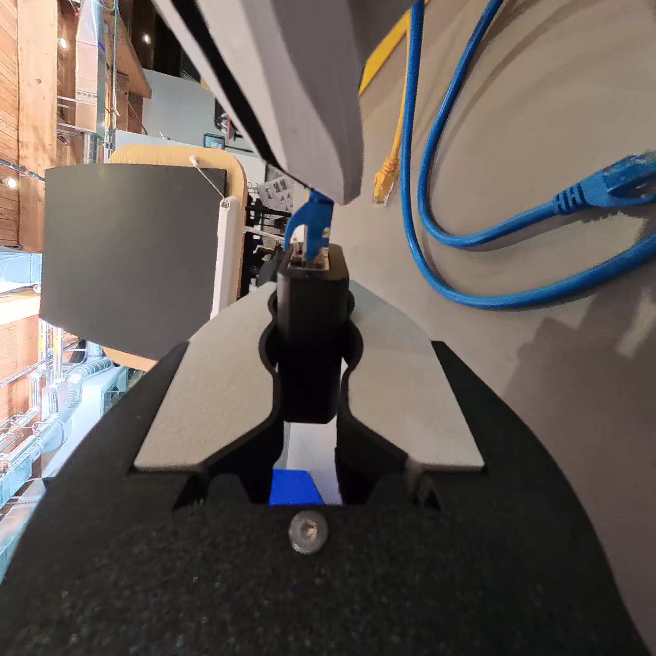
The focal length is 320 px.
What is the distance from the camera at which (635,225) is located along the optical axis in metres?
0.11

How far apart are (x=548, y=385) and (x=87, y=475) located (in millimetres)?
153

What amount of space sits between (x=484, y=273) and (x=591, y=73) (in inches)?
3.34

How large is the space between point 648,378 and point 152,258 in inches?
20.56

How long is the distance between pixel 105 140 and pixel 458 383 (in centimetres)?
628.5

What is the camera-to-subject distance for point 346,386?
0.262 ft

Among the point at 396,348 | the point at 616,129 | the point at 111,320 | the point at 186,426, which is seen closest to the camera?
the point at 186,426

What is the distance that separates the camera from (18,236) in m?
4.03

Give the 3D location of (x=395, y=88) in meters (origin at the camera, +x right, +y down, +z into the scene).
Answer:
(0.057, -0.204, 0.260)

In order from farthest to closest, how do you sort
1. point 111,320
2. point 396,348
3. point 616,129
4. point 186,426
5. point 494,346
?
point 111,320 → point 494,346 → point 616,129 → point 396,348 → point 186,426

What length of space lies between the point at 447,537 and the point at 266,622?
2.8cm

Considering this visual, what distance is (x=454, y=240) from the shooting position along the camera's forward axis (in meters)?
0.18

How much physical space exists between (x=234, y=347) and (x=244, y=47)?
0.07 metres

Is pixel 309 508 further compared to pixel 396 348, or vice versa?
pixel 396 348

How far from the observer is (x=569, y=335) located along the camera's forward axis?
0.13m

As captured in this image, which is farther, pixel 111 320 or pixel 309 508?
pixel 111 320

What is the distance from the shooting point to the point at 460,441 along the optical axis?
0.07 meters

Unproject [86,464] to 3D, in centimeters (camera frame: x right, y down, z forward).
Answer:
(-4.7, 2.6, 6.2)

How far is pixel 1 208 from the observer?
3688mm

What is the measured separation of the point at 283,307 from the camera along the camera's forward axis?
0.307 ft

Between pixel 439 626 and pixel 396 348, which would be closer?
pixel 439 626

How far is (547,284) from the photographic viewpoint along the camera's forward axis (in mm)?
135

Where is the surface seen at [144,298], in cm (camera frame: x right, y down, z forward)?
(-28.3, -4.8, 47.5)
